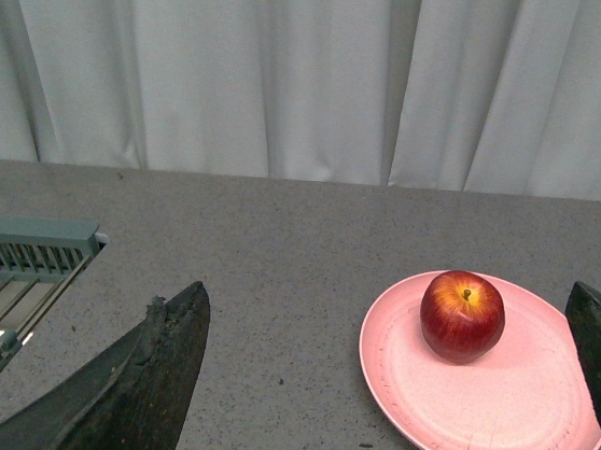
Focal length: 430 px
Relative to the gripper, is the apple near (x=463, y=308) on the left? No.
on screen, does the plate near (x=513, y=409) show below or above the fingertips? Below.
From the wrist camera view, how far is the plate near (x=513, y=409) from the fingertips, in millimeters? 343 millimeters.
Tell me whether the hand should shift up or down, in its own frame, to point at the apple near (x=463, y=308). Down.
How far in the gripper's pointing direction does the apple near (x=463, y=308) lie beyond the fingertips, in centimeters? 21 centimeters.
